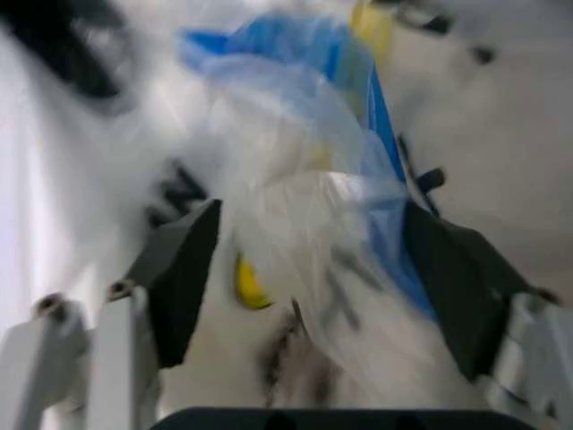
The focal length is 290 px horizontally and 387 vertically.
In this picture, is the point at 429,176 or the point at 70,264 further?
the point at 429,176

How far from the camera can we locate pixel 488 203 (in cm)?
28.4

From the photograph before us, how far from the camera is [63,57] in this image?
0.586 ft

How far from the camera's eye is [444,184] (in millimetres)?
274

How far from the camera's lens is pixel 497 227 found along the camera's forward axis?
0.938 feet

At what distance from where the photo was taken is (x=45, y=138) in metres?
0.189

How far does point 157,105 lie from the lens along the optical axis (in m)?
0.215

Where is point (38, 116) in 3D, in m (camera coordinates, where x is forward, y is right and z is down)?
(0.186, -0.159, -0.048)

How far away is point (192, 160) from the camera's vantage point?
22.5 cm

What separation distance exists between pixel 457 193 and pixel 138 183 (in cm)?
27.9

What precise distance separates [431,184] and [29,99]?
1.025 feet

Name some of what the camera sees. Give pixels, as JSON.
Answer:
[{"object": "bag", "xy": [304, 205]}]

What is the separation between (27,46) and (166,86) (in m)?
0.079

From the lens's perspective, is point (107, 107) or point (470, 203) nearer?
point (107, 107)

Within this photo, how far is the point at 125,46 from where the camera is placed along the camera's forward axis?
19.5cm

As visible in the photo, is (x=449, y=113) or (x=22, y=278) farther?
(x=449, y=113)

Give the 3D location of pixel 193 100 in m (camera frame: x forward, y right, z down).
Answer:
(0.223, -0.070, -0.066)

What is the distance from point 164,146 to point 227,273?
8.9cm
